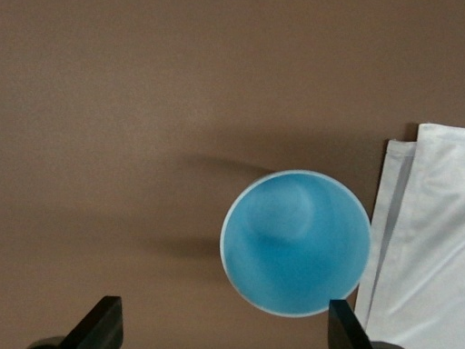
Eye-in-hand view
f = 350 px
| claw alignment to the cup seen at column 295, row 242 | right: 45 mm, up: 10 mm |
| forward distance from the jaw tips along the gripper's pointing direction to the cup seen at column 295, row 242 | 97 mm |
